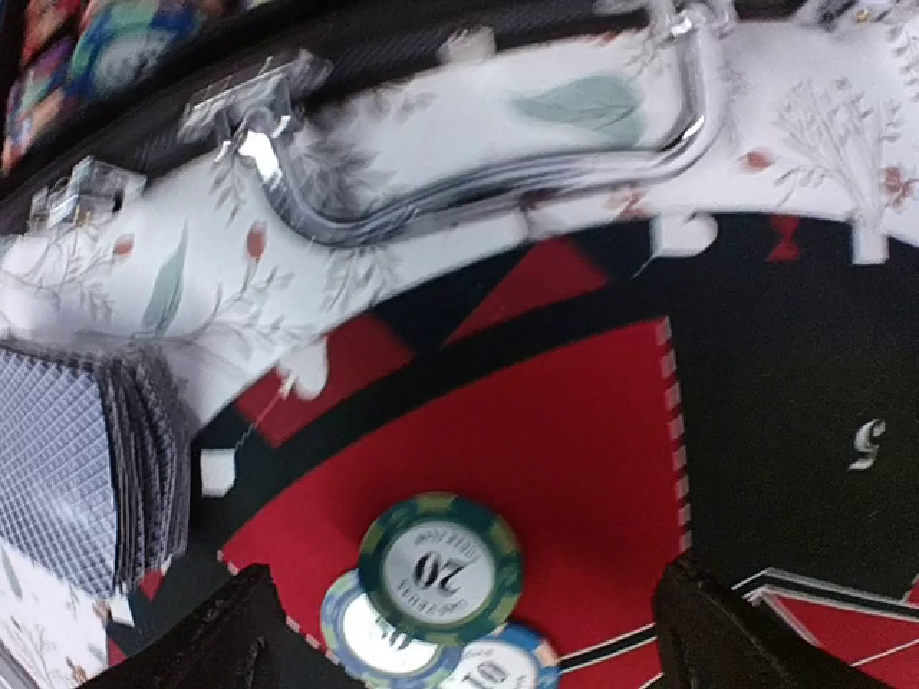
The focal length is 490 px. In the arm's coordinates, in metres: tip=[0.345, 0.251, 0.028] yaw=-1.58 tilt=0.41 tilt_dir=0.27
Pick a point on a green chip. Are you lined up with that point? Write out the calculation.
Green chip: pixel (441, 567)
Going straight down, the gripper lands at: (475, 560)
Gap right in the picture ≈ -0.008 m
Gap up in the picture ≈ -0.002 m
Picture right, in the arm's axes = (cos(yaw), sin(yaw)) = (cos(-1.58), sin(-1.58)) = (-0.009, -1.000)
Picture up, in the arm's axes = (-sin(yaw), cos(yaw)) = (1.000, -0.009)
Move = gap right × picture right + gap up × picture up = -0.008 × (-0.009, -1.000) + (-0.002) × (1.000, -0.009) = (-0.002, 0.008) m
Goal = tip + move = (0.345, 0.251) + (-0.002, 0.008) = (0.343, 0.259) m
Distance to move = √((-0.002)² + 0.008²) = 0.008 m
Lined up (within 0.02 m)? 0.008 < 0.02, so yes
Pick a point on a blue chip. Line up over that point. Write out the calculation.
Blue chip: pixel (511, 656)
Going straight down, the gripper lands at: (475, 560)
Gap right in the picture ≈ 0.008 m
Gap up in the picture ≈ -0.033 m
Picture right, in the arm's axes = (cos(yaw), sin(yaw)) = (cos(-1.58), sin(-1.58)) = (-0.009, -1.000)
Picture up, in the arm's axes = (-sin(yaw), cos(yaw)) = (1.000, -0.009)
Move = gap right × picture right + gap up × picture up = 0.008 × (-0.009, -1.000) + (-0.033) × (1.000, -0.009) = (-0.033, -0.008) m
Goal = tip + move = (0.345, 0.251) + (-0.033, -0.008) = (0.312, 0.243) m
Distance to move = √((-0.033)² + (-0.008)²) = 0.034 m
Lined up to begin with (within 0.02 m)? 0.034 ≥ 0.02, so no
